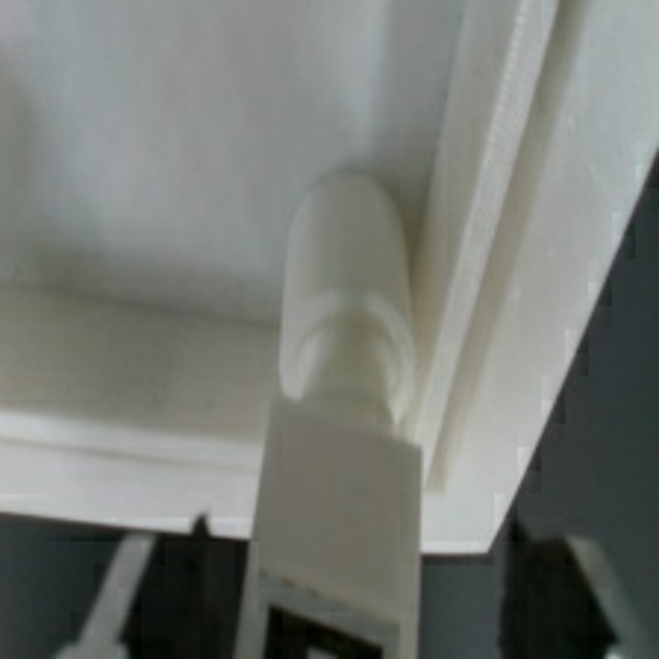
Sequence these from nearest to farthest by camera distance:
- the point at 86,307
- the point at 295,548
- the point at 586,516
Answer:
the point at 295,548, the point at 86,307, the point at 586,516

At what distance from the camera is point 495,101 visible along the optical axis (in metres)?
0.08

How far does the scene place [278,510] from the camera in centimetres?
8.4

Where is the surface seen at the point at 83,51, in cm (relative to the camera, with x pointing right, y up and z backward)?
(-5.7, 3.5, -10.5)

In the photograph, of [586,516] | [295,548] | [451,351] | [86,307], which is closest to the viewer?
[295,548]

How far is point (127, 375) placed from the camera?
0.13 meters

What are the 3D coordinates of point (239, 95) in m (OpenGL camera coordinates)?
(-0.022, 0.030, -0.110)

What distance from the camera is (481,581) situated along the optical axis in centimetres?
20.8

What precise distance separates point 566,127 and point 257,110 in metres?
0.07

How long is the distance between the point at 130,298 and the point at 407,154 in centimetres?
8.3

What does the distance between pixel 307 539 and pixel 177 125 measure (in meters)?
0.07

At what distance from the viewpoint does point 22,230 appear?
12.6 centimetres

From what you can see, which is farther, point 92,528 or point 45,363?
point 92,528

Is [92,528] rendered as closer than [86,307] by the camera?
No

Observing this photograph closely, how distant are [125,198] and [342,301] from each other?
6.2cm

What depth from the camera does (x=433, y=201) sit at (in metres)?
0.12

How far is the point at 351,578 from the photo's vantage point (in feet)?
0.27

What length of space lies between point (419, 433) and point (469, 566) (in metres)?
0.10

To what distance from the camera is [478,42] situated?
0.09m

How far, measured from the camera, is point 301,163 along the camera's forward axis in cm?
11.7

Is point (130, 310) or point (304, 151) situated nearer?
point (304, 151)

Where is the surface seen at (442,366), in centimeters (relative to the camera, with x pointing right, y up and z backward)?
(2.6, -0.6, -11.0)

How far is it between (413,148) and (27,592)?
0.700ft
